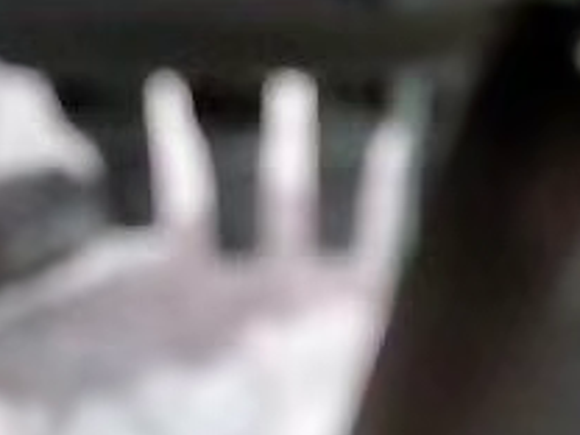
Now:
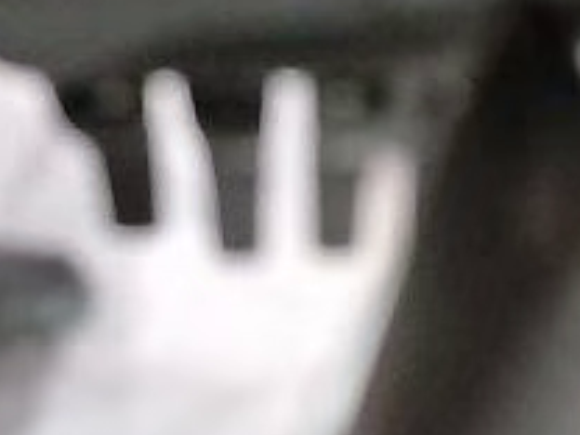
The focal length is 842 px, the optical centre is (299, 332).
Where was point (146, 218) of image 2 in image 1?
on the gripper
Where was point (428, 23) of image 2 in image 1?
on the gripper
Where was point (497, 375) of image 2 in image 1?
on the gripper
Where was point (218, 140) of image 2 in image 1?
on the gripper
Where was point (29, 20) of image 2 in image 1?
on the gripper
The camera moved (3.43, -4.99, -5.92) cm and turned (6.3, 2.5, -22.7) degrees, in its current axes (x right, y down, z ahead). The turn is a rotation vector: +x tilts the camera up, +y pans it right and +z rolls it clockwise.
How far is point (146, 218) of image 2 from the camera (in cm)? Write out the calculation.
Match in image 1: it moves with the camera, so can't triangulate
Depth ~ 16.3 cm
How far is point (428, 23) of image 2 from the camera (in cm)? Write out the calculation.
Match in image 1: it moves with the camera, so can't triangulate
Depth ~ 7.0 cm
